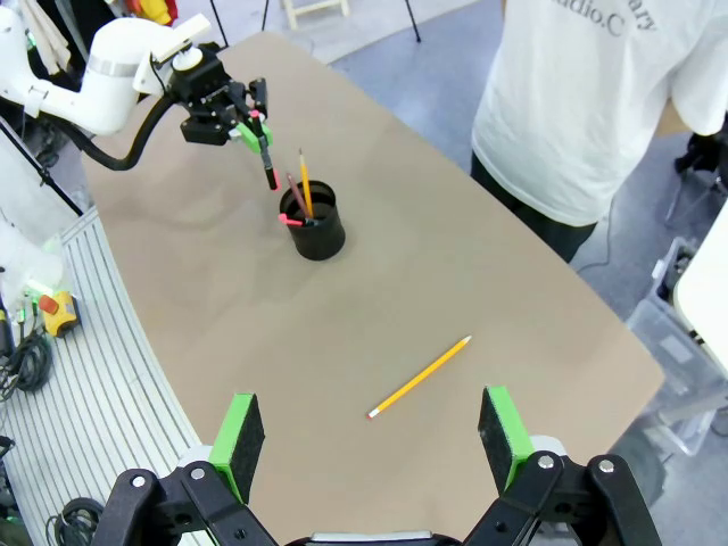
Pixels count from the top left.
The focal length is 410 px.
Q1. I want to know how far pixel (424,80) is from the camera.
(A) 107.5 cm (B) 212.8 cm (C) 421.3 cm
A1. B

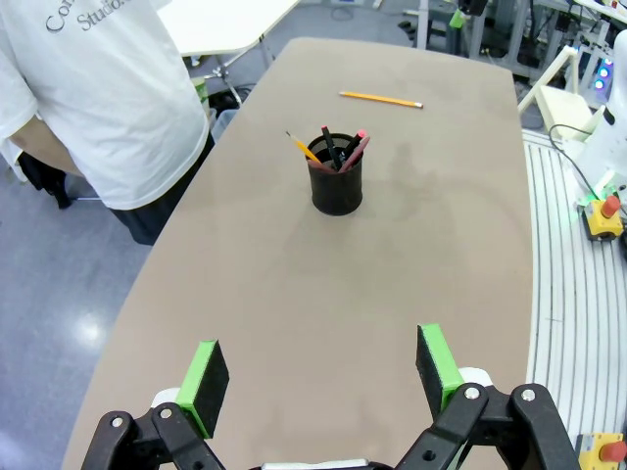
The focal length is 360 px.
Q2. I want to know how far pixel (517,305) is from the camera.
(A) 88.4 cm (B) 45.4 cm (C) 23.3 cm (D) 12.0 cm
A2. B

